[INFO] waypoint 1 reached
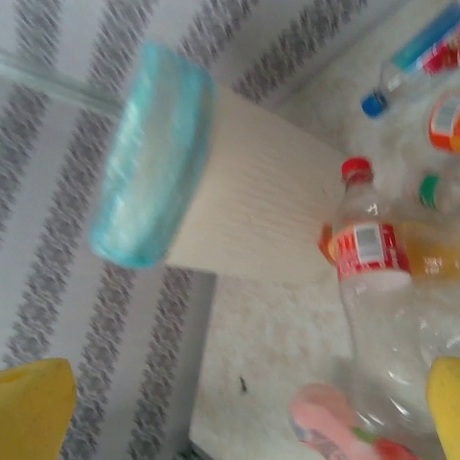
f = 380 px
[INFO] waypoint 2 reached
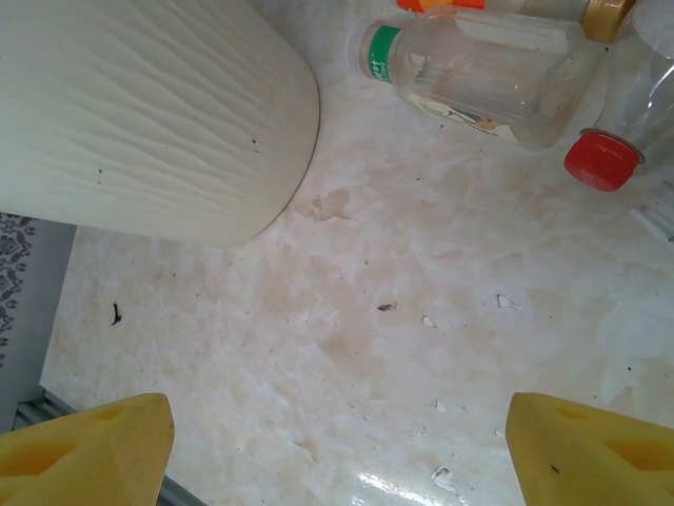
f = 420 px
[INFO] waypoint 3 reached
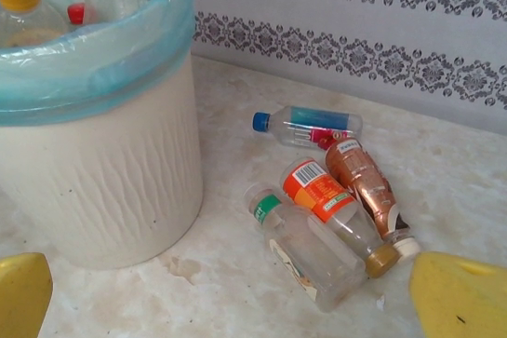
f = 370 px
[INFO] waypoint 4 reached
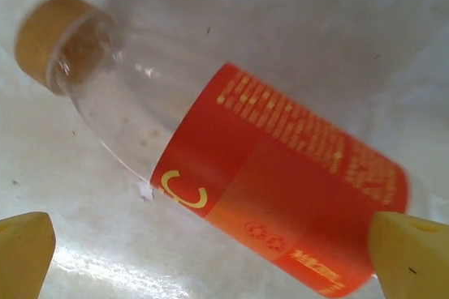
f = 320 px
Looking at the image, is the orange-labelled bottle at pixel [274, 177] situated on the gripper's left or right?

right

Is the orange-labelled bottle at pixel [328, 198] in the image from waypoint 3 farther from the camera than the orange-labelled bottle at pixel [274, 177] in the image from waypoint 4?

yes

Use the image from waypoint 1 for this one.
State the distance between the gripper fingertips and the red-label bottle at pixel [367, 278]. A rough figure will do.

24 centimetres

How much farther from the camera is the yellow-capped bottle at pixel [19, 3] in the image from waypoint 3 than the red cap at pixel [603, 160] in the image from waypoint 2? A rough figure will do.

9 centimetres

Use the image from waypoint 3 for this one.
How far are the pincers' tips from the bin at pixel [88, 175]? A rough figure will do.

25 centimetres

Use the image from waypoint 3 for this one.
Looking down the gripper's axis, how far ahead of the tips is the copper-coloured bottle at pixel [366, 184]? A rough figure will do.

30 centimetres

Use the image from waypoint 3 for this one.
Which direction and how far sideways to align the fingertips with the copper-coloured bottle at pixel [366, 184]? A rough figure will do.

right 17 centimetres

